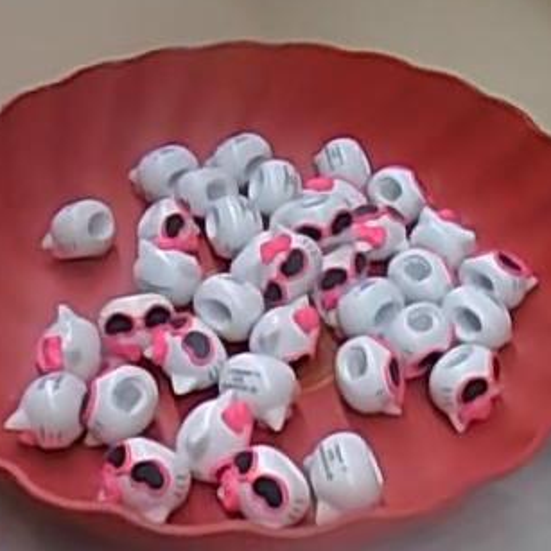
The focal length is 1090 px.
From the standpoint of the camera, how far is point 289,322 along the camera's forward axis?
378 millimetres

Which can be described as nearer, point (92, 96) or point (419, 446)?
point (419, 446)

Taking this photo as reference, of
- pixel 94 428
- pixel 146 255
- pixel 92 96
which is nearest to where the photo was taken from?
pixel 94 428

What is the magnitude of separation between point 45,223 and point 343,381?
0.142 m

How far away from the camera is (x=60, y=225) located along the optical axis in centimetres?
42.3

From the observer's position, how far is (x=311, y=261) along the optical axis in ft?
1.255

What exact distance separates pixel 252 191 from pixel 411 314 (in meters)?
0.095

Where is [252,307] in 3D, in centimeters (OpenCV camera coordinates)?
(-0.8, 1.1, 38.9)

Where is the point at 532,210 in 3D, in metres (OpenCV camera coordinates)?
(0.100, -0.025, 0.420)

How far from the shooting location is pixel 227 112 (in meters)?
0.470

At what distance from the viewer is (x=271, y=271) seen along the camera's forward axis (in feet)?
1.257

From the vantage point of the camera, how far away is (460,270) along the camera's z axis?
41.0 cm

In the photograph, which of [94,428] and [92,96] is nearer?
[94,428]

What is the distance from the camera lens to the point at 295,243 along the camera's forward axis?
384 millimetres

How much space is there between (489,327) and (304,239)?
0.072m

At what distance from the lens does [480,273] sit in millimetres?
401

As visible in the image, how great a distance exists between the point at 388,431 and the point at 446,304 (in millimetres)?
49

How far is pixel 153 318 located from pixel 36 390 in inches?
1.84

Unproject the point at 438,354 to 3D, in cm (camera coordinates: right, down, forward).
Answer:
(5.5, 2.7, 37.1)

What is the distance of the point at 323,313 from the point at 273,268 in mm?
29

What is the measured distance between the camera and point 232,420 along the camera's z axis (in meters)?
0.347

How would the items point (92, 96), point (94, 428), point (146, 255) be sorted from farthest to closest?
point (92, 96)
point (146, 255)
point (94, 428)

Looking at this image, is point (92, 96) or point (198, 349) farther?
point (92, 96)
